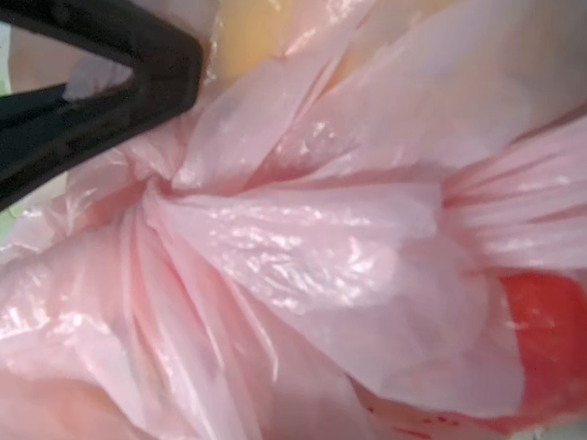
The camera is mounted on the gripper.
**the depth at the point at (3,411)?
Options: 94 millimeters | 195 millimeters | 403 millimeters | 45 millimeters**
94 millimeters

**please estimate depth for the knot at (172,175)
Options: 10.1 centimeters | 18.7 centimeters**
10.1 centimeters

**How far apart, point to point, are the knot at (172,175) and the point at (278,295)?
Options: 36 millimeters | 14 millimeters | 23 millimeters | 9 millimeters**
36 millimeters

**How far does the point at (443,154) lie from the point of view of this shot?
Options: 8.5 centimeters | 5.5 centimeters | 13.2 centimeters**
8.5 centimeters

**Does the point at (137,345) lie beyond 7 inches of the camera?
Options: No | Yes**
No

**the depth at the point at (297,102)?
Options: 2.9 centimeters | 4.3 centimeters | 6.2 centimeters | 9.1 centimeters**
9.1 centimeters

